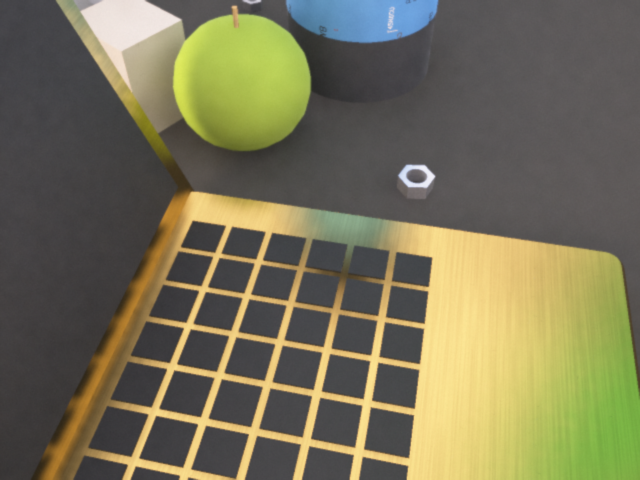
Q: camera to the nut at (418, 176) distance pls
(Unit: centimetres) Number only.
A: 32.8
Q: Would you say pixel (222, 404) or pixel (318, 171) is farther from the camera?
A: pixel (318, 171)
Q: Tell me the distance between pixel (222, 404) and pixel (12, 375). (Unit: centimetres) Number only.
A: 7.2
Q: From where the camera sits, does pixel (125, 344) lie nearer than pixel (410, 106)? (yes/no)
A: Yes
